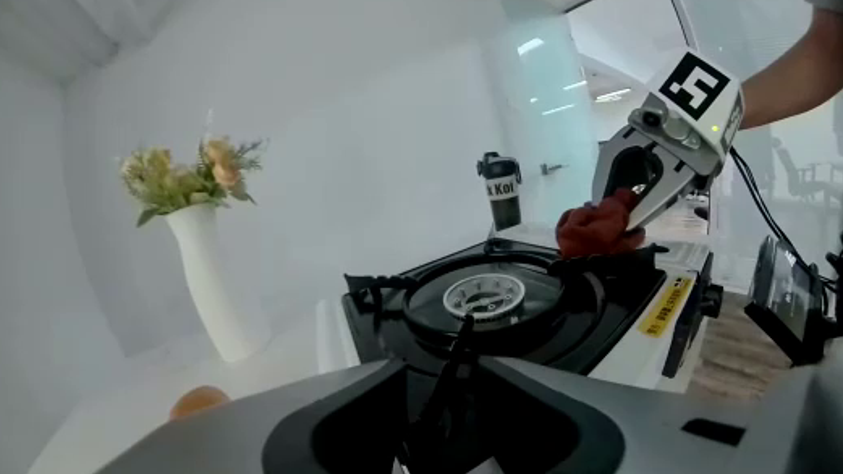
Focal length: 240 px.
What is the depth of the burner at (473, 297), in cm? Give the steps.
Real size ≈ 6.6 cm
Edge pixels: (442, 297), (523, 297)
Size in the image = 523 − 442 = 81 px
Depth = focal length × real size ÷ size in the image = 240 × 6.6 ÷ 81 = 19.6 cm
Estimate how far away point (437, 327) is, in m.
0.16
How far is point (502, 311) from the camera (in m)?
0.17
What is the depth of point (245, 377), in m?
0.25
